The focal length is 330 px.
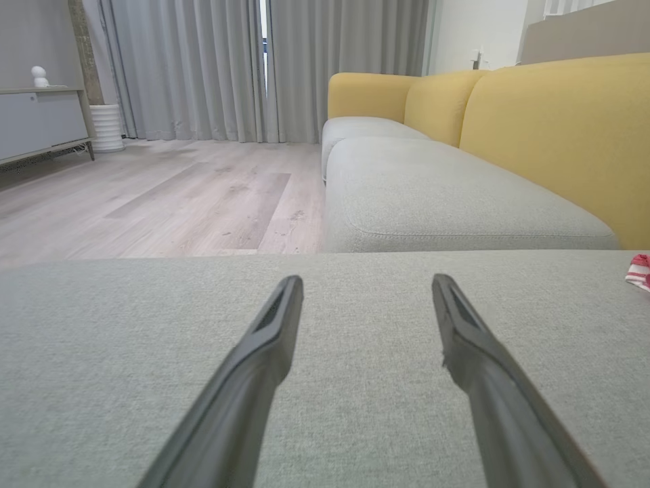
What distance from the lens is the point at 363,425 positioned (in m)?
0.172

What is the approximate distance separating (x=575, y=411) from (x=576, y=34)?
1536 millimetres

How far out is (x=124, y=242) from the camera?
130.3cm

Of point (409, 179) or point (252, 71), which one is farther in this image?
point (252, 71)

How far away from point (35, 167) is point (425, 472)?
302.5 centimetres

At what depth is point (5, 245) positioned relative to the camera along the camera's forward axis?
1.301 metres

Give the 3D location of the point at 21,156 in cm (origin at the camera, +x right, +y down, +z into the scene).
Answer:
(-167.1, -48.3, 197.3)

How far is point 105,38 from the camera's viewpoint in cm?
323.4

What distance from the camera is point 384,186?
0.710 meters

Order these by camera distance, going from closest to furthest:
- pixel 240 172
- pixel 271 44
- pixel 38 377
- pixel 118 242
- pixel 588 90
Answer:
pixel 38 377 < pixel 588 90 < pixel 118 242 < pixel 240 172 < pixel 271 44

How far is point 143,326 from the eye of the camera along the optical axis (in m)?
0.261

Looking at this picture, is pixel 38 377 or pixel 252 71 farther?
pixel 252 71

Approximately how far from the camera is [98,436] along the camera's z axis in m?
0.176

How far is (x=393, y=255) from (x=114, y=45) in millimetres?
3954

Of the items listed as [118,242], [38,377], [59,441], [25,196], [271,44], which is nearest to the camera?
[59,441]

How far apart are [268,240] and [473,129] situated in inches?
38.12

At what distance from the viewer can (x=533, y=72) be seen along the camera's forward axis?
3.240 feet

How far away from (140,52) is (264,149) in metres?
1.482

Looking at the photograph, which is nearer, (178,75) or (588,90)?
(588,90)

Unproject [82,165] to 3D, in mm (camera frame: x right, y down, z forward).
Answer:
(-1662, -542, 2462)

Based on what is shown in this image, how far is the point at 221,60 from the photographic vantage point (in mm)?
3289

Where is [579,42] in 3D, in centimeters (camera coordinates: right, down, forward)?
(94.2, -75.5, 111.9)

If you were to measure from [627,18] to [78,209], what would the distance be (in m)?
2.275
